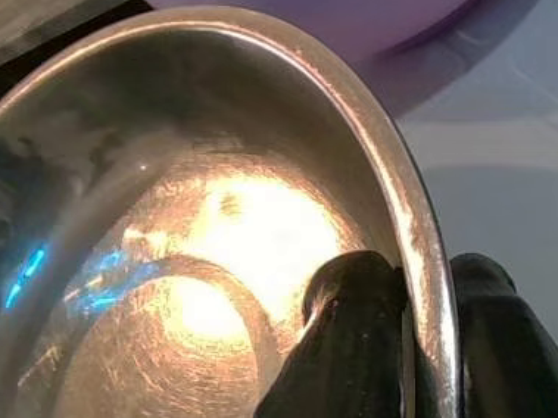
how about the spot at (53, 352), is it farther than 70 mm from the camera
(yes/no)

Yes.

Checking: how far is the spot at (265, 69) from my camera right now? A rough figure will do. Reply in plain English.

It's roughly 113 mm from the lens.

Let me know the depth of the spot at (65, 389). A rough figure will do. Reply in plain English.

About 159 mm from the camera.

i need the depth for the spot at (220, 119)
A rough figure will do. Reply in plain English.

Its depth is about 139 mm.

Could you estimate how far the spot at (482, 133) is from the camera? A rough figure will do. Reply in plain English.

Approximately 143 mm.

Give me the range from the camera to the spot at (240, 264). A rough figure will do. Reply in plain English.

I'd say 137 mm.

